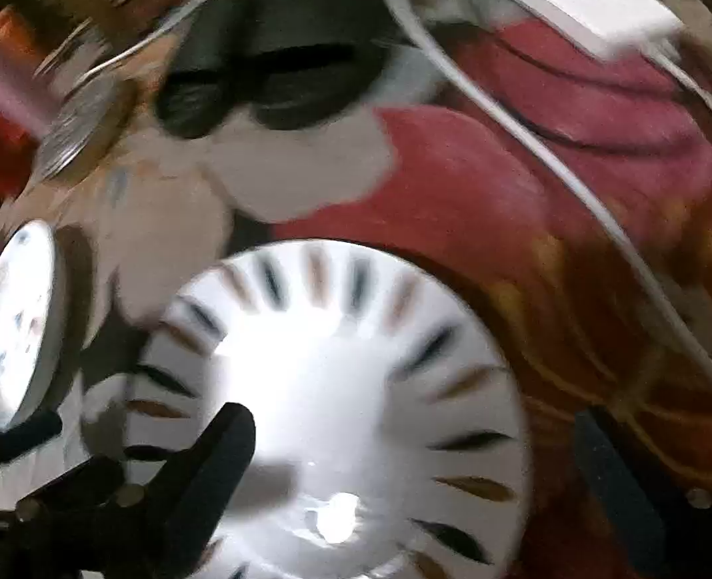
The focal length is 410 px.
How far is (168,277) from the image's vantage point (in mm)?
270

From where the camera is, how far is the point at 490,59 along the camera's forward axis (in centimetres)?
24.6

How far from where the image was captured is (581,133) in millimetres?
207

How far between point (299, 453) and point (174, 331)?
9.6 cm

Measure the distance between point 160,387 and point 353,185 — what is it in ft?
0.535

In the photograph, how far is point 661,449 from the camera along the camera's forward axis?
0.462 ft

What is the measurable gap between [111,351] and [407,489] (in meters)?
0.238

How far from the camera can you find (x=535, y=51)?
237 mm

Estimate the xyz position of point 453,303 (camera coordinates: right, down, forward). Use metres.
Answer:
(0.042, 0.006, 0.173)

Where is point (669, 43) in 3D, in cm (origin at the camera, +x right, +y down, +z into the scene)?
(23.2, -19.6, 20.1)

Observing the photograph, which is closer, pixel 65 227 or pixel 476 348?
pixel 476 348

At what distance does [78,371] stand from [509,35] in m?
0.430

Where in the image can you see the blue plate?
(21, 317)

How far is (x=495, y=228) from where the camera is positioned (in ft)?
0.675

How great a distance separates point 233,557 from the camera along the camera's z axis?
18.3 cm

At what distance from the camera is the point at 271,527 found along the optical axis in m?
0.189

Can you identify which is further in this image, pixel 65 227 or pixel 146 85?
pixel 146 85

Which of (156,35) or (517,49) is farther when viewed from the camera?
(156,35)
